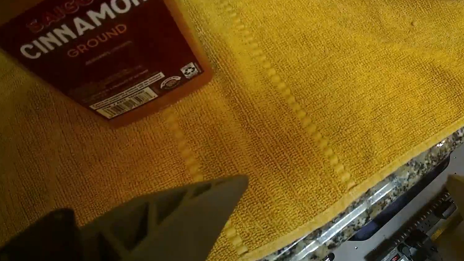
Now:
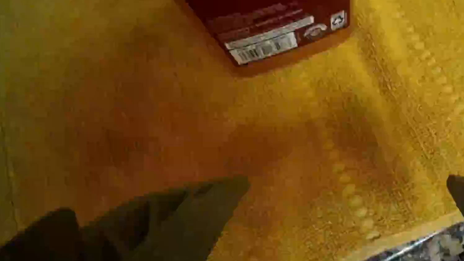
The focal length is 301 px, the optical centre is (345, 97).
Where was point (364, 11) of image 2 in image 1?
[223, 54]
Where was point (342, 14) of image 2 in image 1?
[192, 65]
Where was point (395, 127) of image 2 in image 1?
[256, 154]
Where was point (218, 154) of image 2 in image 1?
[104, 199]
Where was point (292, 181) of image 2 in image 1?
hidden
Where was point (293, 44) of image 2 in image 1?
[153, 95]
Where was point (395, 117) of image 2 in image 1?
[255, 145]
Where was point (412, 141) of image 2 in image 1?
[271, 164]
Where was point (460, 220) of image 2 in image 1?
[319, 226]
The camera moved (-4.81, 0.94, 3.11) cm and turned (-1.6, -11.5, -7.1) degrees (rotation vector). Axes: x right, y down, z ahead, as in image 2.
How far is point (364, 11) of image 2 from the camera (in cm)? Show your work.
Match in image 1: (223, 54)
Lens distortion: small
Corrected for the turn = (223, 54) rotated by (1.6, 11.5, 7.1) degrees = (295, 38)
Parallax in x = 295 − 364 = -69 px
Pixels from centre = 295 − 345 = -50 px
Depth = (focal length × move right − pixels from centre × move ahead) ÷ parallax = (301 × (-4.81) − (-50) × 3.11) ÷ (-69) = (-1447.81 − (-155.5)) ÷ (-69) = -1292.31 ÷ (-69) = 18.7 cm
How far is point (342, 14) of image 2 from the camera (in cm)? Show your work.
Match in image 1: (192, 65)
Lens distortion: too large to triangulate
Estimated depth ≈ 14.8 cm
